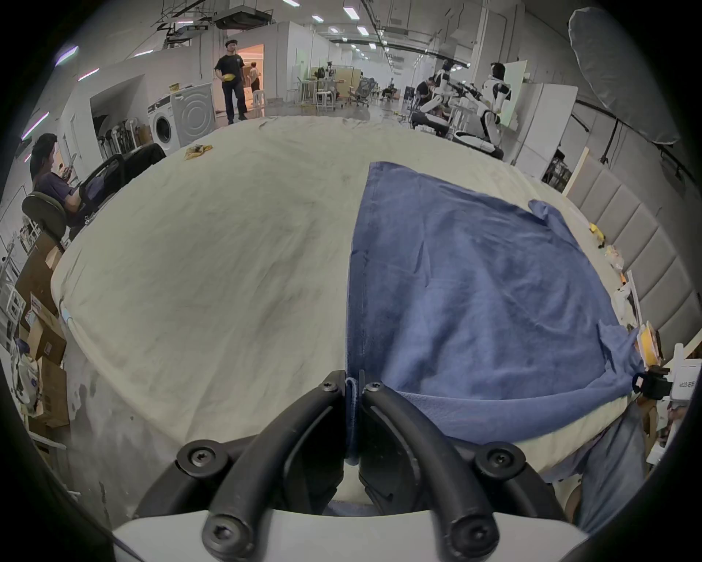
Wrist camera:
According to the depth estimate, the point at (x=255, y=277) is 19.6 cm from the camera.
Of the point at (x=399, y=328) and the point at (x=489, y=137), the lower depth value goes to the point at (x=399, y=328).
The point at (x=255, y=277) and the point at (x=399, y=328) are 14.8 cm apart.
